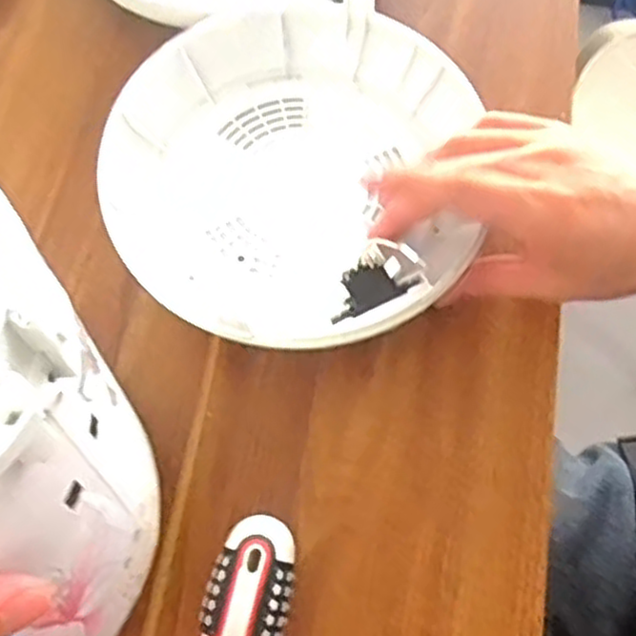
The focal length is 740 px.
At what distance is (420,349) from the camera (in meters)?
0.382

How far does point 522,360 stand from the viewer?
0.381 meters

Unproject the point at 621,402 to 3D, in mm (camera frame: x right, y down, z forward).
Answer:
(449, 126, 1085)

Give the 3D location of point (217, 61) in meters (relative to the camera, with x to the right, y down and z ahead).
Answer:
(-0.059, -0.150, 0.435)

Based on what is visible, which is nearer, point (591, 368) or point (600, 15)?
point (591, 368)

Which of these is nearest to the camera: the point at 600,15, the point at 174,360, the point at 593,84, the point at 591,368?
the point at 174,360

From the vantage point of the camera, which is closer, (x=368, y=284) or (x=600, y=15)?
(x=368, y=284)

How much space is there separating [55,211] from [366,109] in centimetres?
18.8

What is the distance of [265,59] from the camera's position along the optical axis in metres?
0.441

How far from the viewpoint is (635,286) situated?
0.360 m

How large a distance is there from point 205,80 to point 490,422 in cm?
25.4

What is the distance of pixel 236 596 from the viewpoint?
12.14 inches

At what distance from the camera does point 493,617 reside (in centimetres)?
33.4

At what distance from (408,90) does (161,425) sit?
0.233m

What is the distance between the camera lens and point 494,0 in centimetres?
48.1

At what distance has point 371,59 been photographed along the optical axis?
1.423 feet

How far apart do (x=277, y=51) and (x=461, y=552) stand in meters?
0.299

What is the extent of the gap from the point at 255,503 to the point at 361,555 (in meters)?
0.056

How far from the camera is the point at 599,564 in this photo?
1.380 ft

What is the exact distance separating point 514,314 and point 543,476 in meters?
0.086

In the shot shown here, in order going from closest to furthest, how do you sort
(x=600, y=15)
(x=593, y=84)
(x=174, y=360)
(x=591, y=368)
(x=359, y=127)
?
(x=174, y=360)
(x=359, y=127)
(x=593, y=84)
(x=591, y=368)
(x=600, y=15)

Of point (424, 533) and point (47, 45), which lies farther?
point (47, 45)

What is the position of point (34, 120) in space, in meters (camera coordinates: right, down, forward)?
(-0.172, -0.120, 0.454)
